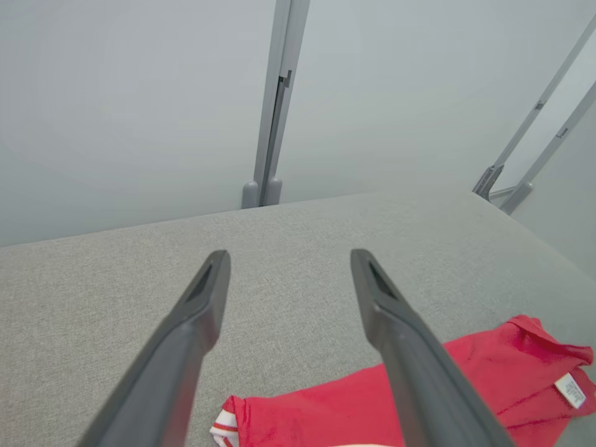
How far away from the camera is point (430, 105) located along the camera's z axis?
880 millimetres

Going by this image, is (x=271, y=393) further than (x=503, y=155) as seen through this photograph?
No

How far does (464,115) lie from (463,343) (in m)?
0.871

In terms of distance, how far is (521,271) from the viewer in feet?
1.601

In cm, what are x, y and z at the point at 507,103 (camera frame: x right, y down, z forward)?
(71.4, -40.8, 103.3)

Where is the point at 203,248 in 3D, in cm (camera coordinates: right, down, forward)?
(-12.3, 3.3, 39.7)

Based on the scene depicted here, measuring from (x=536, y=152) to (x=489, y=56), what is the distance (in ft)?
1.686

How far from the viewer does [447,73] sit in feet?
2.714

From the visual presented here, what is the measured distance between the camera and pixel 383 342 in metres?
0.076

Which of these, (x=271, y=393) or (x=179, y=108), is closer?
(x=271, y=393)

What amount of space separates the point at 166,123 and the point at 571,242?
1315 mm

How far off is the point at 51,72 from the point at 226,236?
1.227ft

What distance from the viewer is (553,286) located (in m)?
0.480

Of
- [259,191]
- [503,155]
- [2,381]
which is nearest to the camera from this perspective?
[2,381]

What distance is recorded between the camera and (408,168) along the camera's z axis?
3.393 feet

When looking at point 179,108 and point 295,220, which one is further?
point 179,108

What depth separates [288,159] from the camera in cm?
79.1

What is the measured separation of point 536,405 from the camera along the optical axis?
298 mm

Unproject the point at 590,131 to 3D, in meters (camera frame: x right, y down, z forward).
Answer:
(0.971, -0.307, 0.983)

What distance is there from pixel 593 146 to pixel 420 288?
1047 millimetres

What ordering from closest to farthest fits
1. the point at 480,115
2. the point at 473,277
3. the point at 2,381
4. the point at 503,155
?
the point at 2,381, the point at 473,277, the point at 480,115, the point at 503,155

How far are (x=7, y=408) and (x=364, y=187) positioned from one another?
0.932 m

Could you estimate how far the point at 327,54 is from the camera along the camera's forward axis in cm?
65.0
